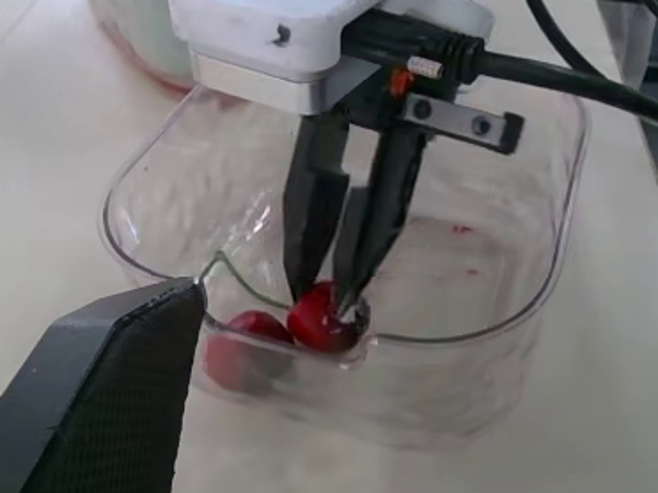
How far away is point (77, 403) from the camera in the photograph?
0.07 meters

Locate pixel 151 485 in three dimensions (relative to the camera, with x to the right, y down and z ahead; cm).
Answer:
(-2.0, 2.7, 7.9)

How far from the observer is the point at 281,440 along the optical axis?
0.795 feet

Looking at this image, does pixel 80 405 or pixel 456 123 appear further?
pixel 456 123

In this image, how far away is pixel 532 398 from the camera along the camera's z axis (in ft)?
0.81

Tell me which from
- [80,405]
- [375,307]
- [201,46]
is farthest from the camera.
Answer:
[375,307]

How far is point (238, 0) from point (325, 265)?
0.12 meters

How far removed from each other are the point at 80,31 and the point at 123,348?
0.44 metres

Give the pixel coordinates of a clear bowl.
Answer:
(564, 169)

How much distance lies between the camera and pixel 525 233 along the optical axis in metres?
0.31

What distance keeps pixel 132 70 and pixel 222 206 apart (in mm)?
150

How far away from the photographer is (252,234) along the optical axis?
31.6 cm

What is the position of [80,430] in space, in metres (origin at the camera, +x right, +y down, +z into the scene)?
(-0.023, 0.017, 0.065)

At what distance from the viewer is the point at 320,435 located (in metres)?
0.24

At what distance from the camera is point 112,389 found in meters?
0.07

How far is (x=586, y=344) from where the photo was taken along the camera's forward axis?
26.2cm

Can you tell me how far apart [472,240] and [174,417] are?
9.24 inches

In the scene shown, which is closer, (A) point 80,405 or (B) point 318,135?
(A) point 80,405
